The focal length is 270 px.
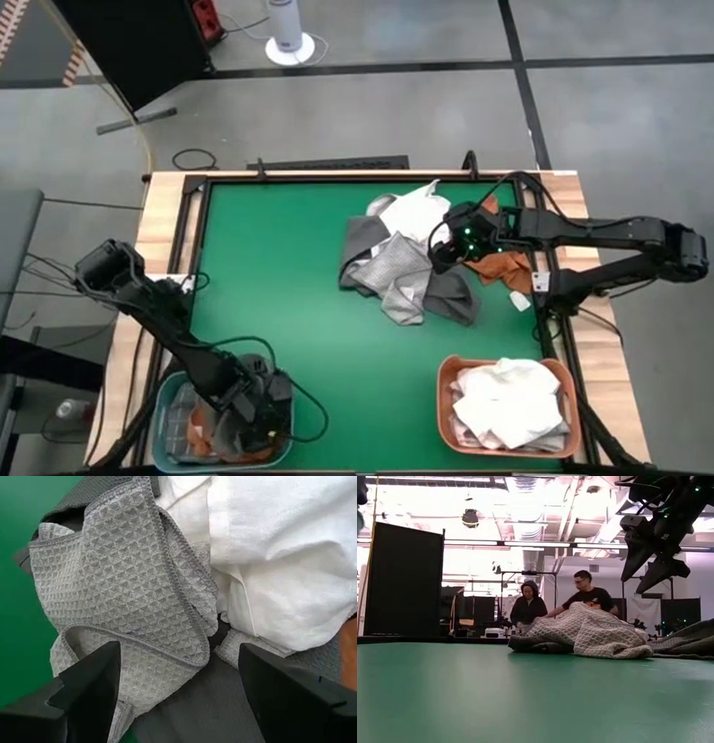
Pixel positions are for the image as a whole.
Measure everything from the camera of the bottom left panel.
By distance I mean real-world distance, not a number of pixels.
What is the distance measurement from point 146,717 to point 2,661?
0.575 feet

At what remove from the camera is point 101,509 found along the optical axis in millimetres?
163

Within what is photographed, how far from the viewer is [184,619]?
178mm

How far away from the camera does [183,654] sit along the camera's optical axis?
0.630 feet

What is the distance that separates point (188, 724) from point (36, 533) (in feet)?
0.757

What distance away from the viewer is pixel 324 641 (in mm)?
182

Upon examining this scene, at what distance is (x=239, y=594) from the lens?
184 millimetres

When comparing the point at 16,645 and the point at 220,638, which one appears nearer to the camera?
the point at 220,638

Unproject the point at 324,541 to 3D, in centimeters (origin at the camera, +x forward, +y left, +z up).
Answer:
(16.4, -8.4, 3.9)

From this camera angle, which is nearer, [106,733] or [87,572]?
[106,733]

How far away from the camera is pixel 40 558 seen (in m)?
0.227

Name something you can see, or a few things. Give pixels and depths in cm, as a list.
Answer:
- light grey waffle cloth (122, 580): 17.7 cm
- white towel (296, 529): 16.4 cm

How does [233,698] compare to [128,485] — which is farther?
[233,698]

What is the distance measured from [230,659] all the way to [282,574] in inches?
2.67

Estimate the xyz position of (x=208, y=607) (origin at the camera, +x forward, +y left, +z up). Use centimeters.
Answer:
(17.4, -1.9, 0.2)

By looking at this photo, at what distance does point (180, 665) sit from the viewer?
18.8 cm

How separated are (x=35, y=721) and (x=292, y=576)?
0.548 feet

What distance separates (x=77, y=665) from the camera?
0.080 metres
